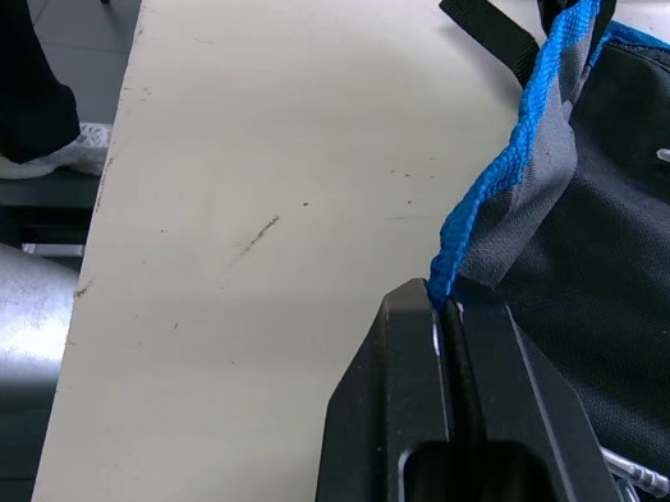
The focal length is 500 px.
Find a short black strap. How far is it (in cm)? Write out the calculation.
Position in the image: (499, 35)
Edges: (481, 44), (507, 16)
Size in the image = √((507 − 481)² + (44 − 16)²) = 38 px
Actual size ≈ 1.3 cm
Distance = focal length × actual size / size in the image = 500 × 1.3 / 38 = 17.1 cm
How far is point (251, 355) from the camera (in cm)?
11.5
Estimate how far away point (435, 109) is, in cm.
16.9
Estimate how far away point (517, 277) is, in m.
0.131
